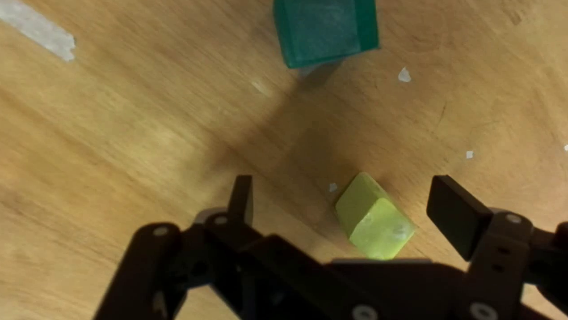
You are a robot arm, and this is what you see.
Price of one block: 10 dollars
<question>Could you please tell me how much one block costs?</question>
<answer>One block costs 10 dollars.</answer>
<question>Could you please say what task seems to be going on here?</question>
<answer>The gripper seems to be getting ready to pick up the yellow-green block.</answer>
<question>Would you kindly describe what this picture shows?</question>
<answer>A black two-fingered gripper is over a wooden surface with a yellow-green block near its fingers, a teal green object at the top, and a few small pale scraps scattered around.</answer>
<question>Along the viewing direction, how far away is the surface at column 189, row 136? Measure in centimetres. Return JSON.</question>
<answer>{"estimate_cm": 17.0}</answer>
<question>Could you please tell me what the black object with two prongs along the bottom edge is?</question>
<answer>It appears to be the robot's gripper.</answer>
